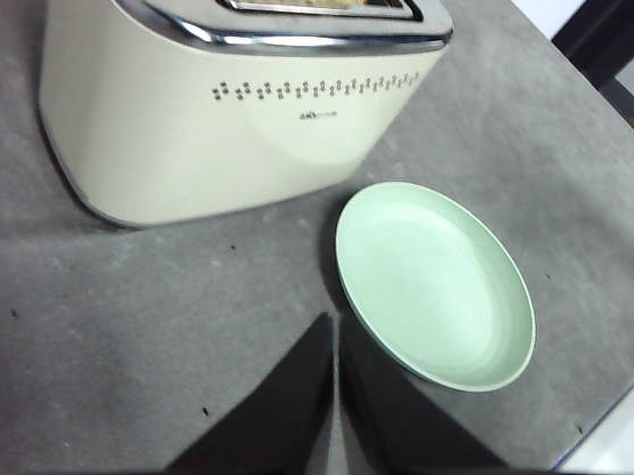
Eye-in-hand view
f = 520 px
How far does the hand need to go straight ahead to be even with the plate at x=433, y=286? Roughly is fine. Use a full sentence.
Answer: The gripper's remaining advance to be level with the plate at x=433, y=286 is 0.31 metres.
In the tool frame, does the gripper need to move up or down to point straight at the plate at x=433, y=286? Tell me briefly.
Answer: It's down in the gripper's frame.
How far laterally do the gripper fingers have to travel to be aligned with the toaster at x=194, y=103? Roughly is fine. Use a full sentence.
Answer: The horizontal offset in the image from the tool tip to the toaster at x=194, y=103 is 0.08 metres to the left.
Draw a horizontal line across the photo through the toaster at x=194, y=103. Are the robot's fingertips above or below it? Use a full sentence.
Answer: The robot's fingertips appear below the toaster at x=194, y=103 in the photo.
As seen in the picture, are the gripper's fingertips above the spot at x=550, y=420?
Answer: Yes.
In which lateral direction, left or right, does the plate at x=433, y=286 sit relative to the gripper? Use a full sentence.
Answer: To center on the plate at x=433, y=286, the arm must translate right.
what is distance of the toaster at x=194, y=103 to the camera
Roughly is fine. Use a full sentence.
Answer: The z-distance from the camera to the toaster at x=194, y=103 is 0.27 metres.
